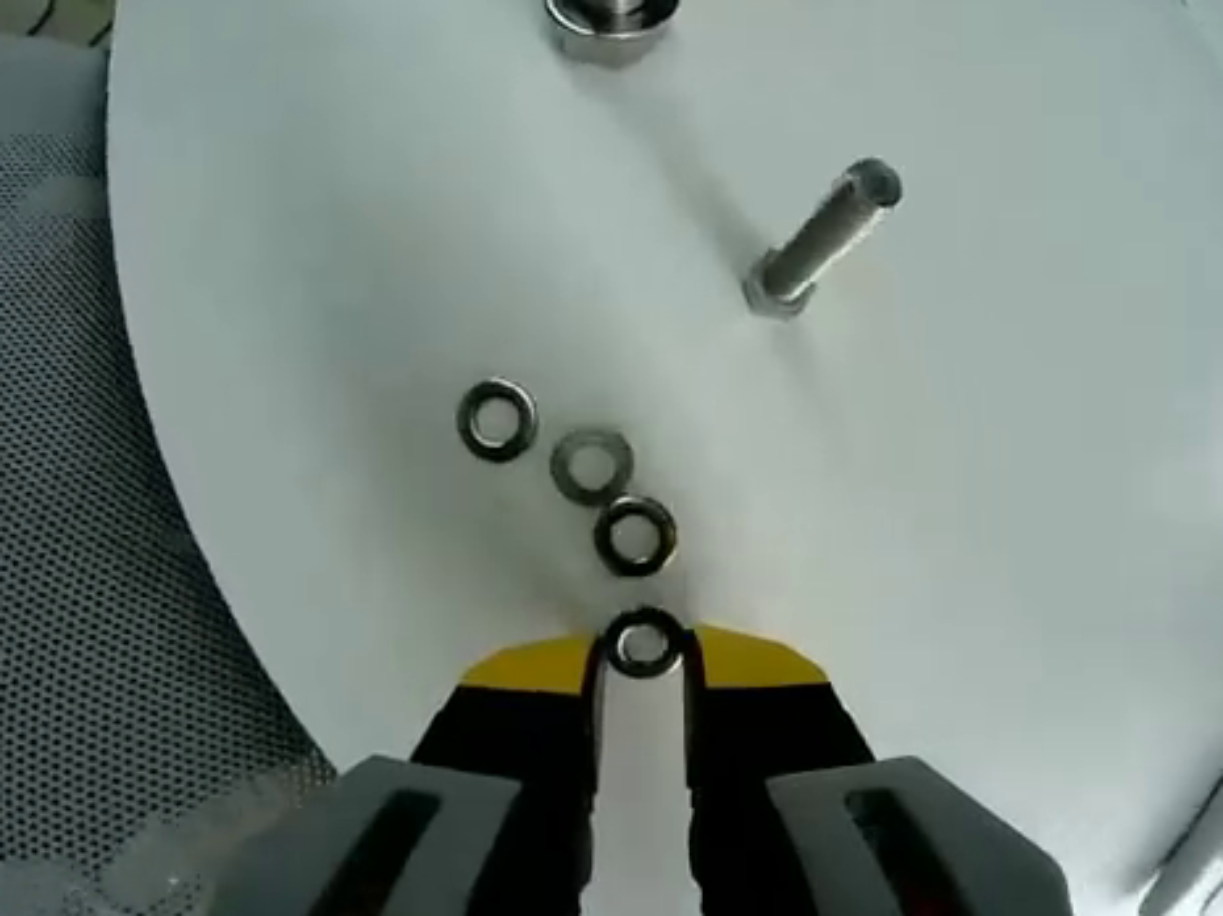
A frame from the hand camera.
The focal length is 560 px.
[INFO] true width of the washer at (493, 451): 20mm.
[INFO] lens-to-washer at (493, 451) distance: 130mm.
